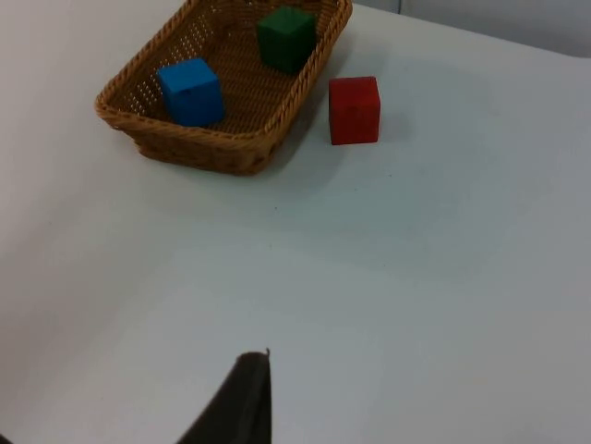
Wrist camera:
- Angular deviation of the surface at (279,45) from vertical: 1 deg
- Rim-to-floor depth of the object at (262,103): 5.6 cm
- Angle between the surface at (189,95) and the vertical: 1 deg
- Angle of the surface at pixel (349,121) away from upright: 1 deg
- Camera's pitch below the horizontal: 48 deg
